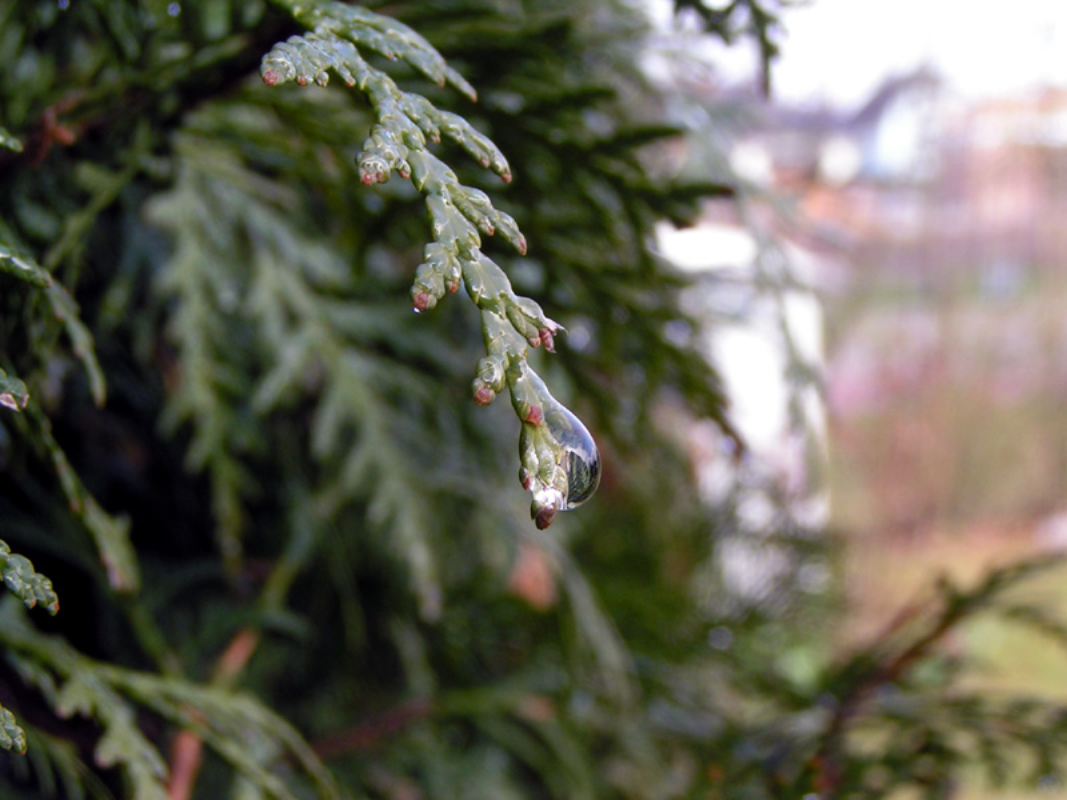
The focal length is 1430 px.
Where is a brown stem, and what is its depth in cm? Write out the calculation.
Pixel: (372, 730)
Endpoints: (315, 754), (434, 706)
Span in the image = √((434 - 315)² + (754 - 706)²) = 128 px
True span ≈ 1.2 cm
Distance = focal length · true span / span in the image = 1430 · 1.2 / 128 = 13.4 cm
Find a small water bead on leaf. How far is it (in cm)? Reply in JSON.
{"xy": [575, 455], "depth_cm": 7.7}
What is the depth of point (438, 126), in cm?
8.0
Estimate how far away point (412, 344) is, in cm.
14.3
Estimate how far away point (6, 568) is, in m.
0.075
